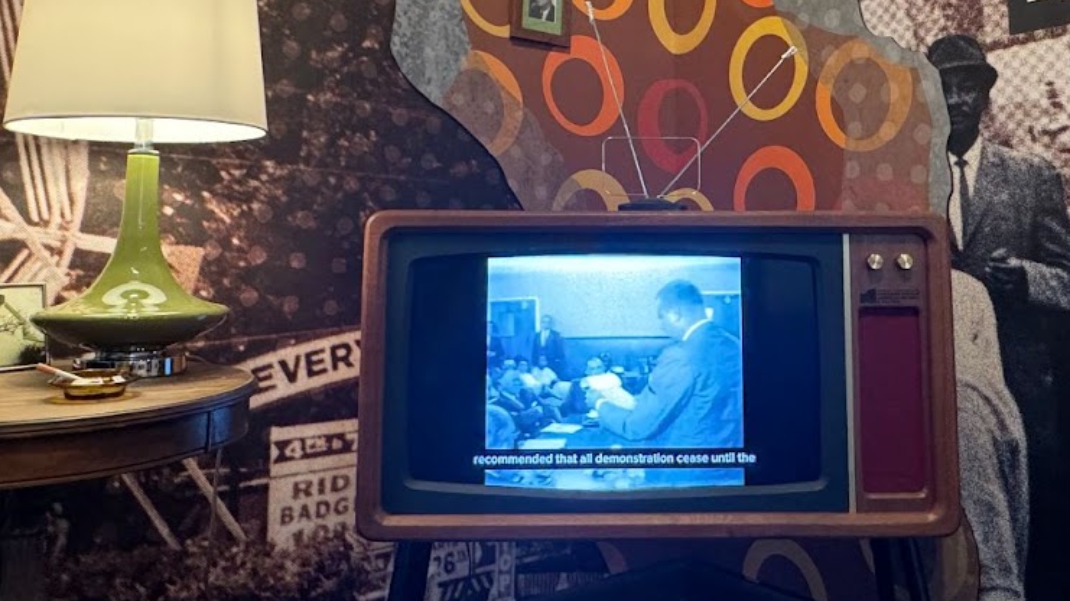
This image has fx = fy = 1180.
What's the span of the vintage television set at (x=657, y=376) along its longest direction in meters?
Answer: Best guess, 0.76 m.
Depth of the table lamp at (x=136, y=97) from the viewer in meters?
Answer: 1.35 m, roughly.
